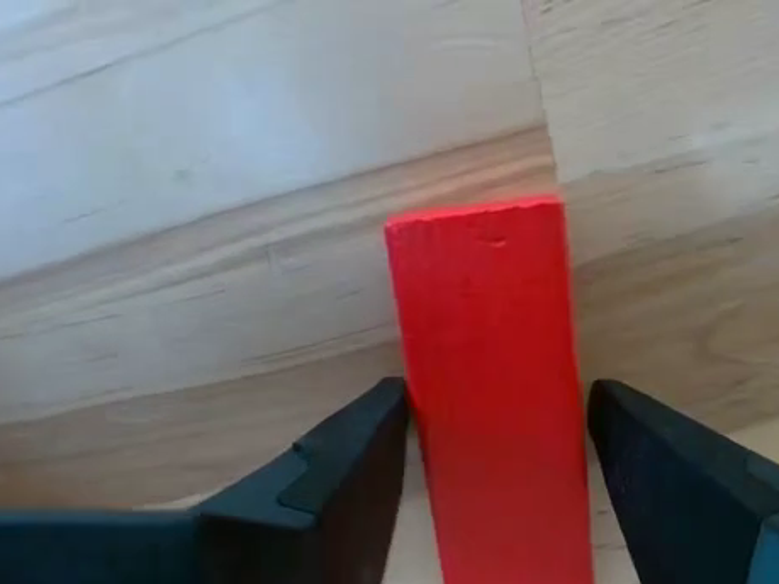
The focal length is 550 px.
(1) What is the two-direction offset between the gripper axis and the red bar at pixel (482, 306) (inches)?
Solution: 0.3 left; 1.0 up
